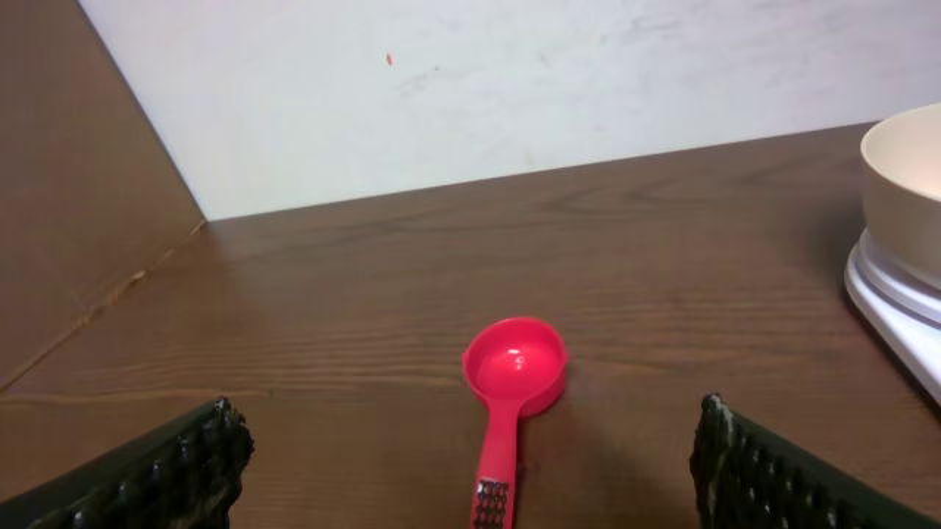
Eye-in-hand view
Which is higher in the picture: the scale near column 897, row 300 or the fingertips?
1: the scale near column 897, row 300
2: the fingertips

1

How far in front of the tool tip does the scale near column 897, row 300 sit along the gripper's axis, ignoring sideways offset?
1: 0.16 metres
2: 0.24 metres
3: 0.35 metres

1

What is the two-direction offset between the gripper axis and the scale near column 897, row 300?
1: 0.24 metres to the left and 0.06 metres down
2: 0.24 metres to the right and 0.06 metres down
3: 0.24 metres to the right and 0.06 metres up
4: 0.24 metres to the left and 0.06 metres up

2

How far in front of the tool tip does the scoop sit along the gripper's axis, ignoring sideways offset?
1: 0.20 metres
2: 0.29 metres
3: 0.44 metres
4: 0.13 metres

1

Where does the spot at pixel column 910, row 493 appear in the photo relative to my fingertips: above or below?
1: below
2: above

1

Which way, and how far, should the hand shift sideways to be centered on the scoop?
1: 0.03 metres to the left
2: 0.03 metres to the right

2

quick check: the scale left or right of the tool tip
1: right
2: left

1

